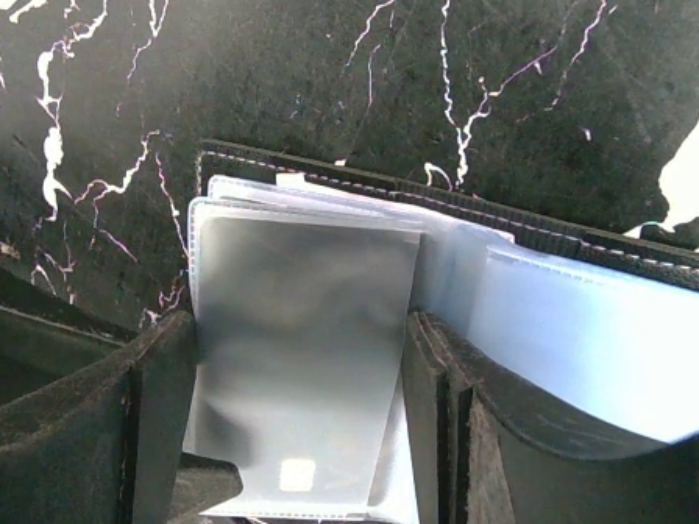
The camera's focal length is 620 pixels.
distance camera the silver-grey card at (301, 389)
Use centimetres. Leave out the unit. 15.3
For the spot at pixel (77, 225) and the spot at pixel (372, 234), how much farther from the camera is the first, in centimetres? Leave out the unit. 6.6
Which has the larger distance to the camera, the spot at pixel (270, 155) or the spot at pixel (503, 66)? spot at pixel (270, 155)
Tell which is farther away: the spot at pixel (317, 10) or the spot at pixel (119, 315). spot at pixel (119, 315)
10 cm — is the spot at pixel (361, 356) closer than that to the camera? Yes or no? no
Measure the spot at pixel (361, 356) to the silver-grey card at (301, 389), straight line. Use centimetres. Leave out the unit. 1.7
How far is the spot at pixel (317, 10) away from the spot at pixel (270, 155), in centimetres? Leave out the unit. 3.8
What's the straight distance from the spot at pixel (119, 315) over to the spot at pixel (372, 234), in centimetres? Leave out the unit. 11.4
